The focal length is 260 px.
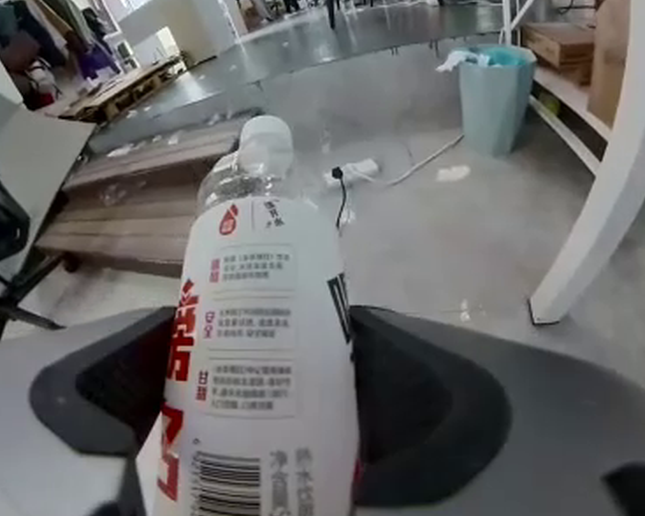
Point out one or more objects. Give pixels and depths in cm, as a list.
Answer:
- bottle (260, 357): 7.0 cm

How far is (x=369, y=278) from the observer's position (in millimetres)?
626

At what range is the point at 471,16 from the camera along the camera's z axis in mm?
811

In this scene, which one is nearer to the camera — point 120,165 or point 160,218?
point 160,218

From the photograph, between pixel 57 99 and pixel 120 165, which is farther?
pixel 57 99

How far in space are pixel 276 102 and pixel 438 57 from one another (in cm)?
62.8

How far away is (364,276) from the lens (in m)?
0.63

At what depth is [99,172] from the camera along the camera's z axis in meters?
0.94

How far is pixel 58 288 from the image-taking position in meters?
0.78

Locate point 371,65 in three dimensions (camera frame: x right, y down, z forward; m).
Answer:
(0.205, -0.648, 0.774)

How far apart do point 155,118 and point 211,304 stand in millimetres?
1352

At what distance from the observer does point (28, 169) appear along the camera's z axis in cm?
84.4

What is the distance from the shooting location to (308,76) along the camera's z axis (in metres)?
0.81

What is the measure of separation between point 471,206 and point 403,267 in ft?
0.84

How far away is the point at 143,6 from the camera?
4.617ft

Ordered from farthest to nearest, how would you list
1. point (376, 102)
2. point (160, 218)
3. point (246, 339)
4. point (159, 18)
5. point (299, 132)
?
1. point (159, 18)
2. point (299, 132)
3. point (376, 102)
4. point (160, 218)
5. point (246, 339)

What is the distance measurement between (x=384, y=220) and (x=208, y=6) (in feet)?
9.22

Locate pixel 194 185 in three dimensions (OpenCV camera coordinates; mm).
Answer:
(-456, -248, 845)
